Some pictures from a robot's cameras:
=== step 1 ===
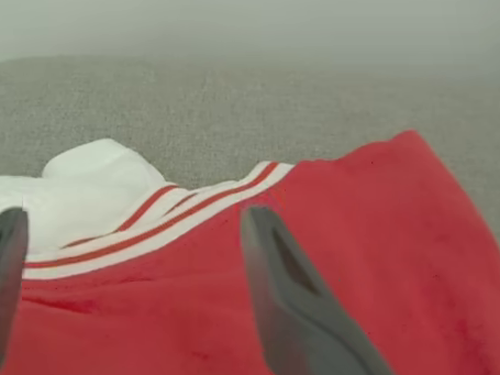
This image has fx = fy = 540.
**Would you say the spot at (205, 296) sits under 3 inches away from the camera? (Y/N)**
N

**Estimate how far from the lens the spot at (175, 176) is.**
roughly 9.3 inches

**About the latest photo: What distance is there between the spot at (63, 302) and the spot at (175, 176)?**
roughly 3.4 inches

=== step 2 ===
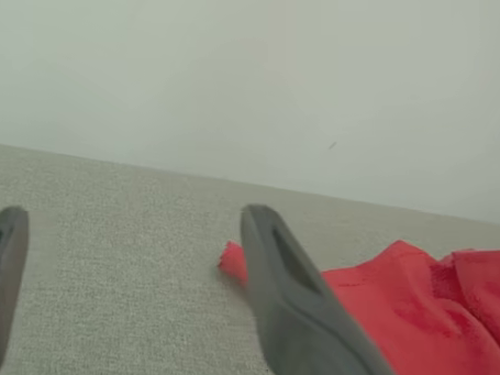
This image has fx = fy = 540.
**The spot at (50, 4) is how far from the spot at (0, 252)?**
roughly 19.6 inches

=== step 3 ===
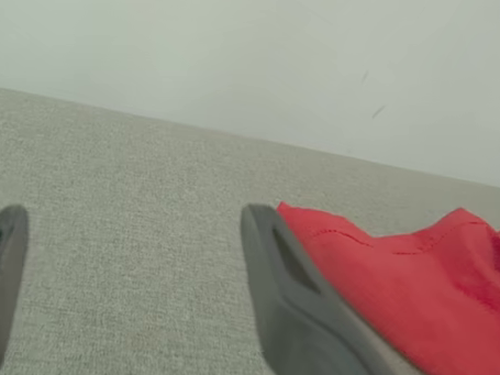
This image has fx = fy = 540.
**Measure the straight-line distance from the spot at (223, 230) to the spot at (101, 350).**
roughly 4.3 inches

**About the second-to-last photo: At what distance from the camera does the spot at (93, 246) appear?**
roughly 12.0 inches

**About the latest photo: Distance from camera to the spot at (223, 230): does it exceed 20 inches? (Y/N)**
N

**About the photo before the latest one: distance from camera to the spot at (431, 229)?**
roughly 19.8 inches

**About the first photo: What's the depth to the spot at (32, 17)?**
roughly 16.2 inches

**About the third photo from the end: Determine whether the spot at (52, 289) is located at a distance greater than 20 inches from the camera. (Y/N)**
N

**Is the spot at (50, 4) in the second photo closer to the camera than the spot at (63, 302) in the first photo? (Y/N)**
N

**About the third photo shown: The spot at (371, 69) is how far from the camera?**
roughly 24.3 inches

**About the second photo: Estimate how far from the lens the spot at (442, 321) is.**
roughly 12.2 inches

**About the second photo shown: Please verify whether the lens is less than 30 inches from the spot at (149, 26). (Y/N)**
Y

